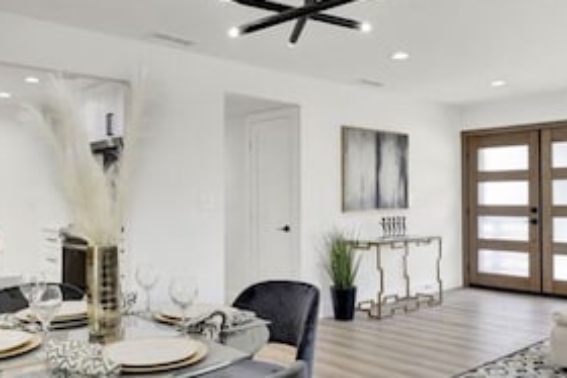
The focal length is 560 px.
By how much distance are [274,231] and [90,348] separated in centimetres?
446

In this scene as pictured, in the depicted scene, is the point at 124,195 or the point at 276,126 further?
the point at 276,126

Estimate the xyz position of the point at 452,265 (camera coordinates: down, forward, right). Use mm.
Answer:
(1026, 7597, 2211)

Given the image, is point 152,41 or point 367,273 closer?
point 152,41

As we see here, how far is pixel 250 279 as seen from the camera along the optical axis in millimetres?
6324

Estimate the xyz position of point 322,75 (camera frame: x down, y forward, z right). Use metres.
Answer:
(-1.12, 5.66, 0.37)

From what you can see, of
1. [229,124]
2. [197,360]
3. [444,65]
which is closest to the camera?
[197,360]

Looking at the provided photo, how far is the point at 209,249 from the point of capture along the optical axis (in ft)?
15.2

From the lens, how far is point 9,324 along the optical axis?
1864mm

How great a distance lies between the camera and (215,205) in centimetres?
466

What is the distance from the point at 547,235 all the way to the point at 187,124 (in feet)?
15.5

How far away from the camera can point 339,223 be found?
6.01m

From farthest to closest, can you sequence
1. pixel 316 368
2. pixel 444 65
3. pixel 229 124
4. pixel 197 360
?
pixel 229 124
pixel 444 65
pixel 316 368
pixel 197 360

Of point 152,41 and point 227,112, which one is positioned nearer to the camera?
point 152,41

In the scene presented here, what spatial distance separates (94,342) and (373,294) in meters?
4.91

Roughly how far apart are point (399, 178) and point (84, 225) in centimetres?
538

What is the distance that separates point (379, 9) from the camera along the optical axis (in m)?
3.73

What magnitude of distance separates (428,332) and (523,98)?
3.51m

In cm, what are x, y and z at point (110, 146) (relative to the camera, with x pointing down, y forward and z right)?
(-35, 455, -144)

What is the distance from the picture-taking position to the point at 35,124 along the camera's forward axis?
1.68 m

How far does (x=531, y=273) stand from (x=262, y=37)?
477 centimetres

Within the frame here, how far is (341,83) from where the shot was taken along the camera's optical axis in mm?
6033

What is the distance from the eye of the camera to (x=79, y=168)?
1.70 metres
